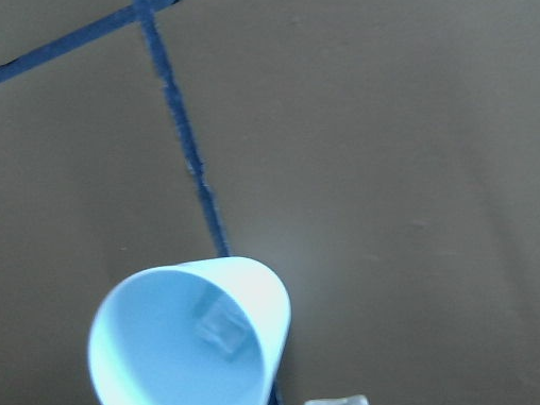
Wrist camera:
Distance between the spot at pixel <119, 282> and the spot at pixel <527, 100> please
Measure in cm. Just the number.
24.5
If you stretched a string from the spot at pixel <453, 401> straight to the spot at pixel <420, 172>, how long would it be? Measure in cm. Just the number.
12.0
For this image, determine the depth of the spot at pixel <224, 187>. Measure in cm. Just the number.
27.7
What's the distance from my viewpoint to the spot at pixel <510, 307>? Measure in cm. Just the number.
24.3
